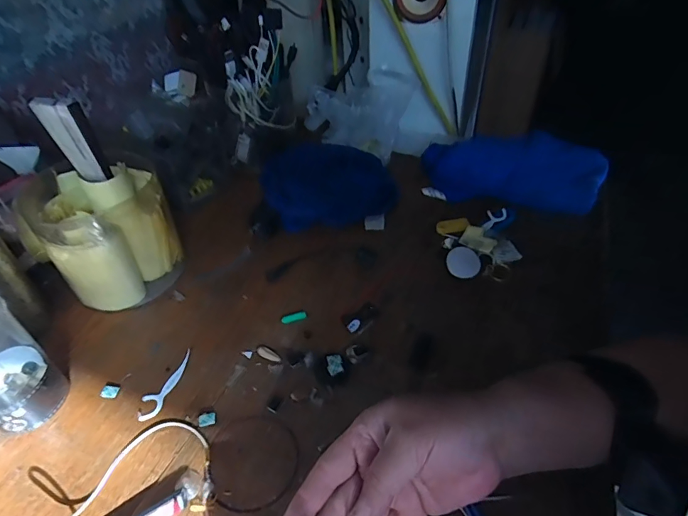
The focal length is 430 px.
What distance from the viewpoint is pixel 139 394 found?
38.3 centimetres

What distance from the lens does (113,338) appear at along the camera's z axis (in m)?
0.430

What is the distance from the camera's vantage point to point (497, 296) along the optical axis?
0.451 metres

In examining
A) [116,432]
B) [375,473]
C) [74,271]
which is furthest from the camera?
[74,271]

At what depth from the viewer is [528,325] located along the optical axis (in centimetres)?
42.7

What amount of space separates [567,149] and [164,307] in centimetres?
53.2

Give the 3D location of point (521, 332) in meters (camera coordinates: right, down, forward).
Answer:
(0.174, 0.073, 0.418)

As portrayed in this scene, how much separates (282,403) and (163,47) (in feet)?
2.088

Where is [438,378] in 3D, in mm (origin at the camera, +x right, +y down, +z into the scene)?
(83, 106, 375)

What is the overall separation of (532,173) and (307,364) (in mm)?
371

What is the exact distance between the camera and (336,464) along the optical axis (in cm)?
25.5

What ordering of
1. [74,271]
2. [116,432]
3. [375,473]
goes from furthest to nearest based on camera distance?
1. [74,271]
2. [116,432]
3. [375,473]

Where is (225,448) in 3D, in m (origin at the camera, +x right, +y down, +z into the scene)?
(-0.095, 0.154, 0.344)

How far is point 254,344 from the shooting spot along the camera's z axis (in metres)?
0.419

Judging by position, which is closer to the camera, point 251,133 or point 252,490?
point 252,490

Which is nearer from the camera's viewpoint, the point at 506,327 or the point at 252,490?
the point at 252,490

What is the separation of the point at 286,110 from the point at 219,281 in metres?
0.288

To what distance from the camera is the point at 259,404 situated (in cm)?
37.0

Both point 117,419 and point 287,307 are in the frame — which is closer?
point 117,419

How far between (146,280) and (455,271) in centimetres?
34.6

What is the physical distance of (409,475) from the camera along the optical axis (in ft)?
0.760

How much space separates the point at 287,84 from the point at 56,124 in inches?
13.18

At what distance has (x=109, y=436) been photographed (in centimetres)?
35.7
